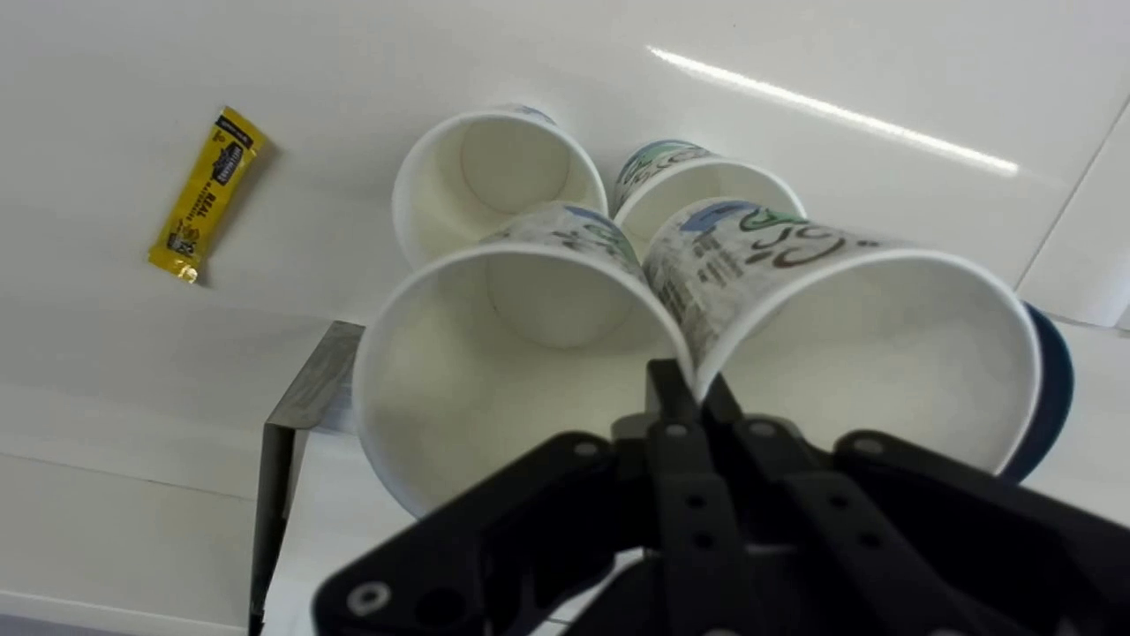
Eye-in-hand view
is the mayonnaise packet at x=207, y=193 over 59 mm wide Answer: no
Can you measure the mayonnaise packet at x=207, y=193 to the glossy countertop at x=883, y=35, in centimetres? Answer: 37.5 cm
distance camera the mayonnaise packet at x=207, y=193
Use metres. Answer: 0.363 m
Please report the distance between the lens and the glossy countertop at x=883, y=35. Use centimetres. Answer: 33.8 cm
